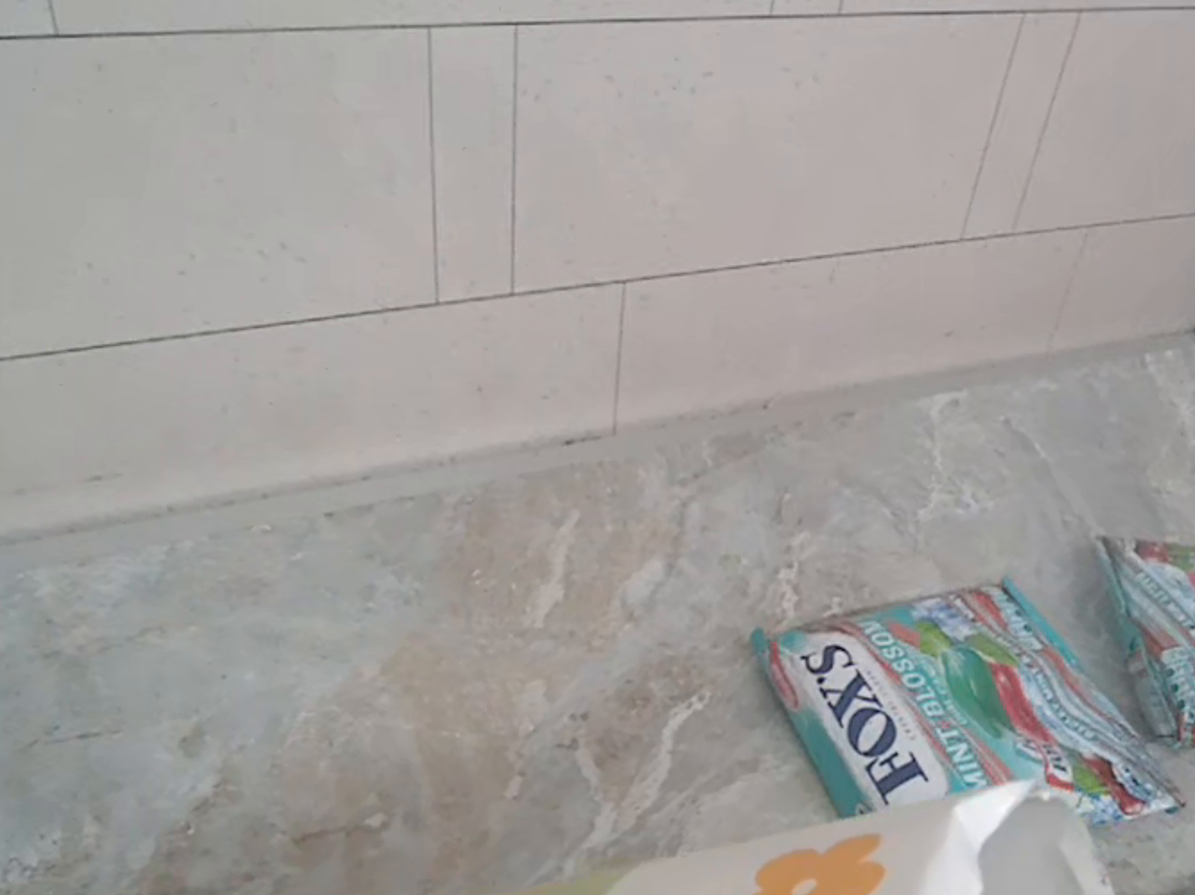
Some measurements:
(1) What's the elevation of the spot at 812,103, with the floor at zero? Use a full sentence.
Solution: Relative to the floor, the height of the spot at 812,103 is 15.0 cm.
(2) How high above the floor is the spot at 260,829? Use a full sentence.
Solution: Measured up from the floor, the spot at 260,829 is at 0.0 cm.
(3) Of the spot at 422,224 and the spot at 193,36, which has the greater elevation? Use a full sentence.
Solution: Of the spot at 422,224 and the spot at 193,36, the spot at 193,36 is higher.
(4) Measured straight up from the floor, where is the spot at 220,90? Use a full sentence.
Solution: Measured up from the floor, the spot at 220,90 is at 16.9 cm.
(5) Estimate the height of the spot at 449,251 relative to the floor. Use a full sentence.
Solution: Relative to the floor, the height of the spot at 449,251 is 9.3 cm.
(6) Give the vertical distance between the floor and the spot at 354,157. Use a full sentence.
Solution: Measured up from the floor, the spot at 354,157 is at 13.9 cm.
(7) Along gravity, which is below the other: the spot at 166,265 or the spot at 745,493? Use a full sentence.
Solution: Of the spot at 166,265 and the spot at 745,493, the spot at 745,493 is lower.
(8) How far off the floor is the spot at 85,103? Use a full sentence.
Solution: The spot at 85,103 is 16.7 cm above the floor.
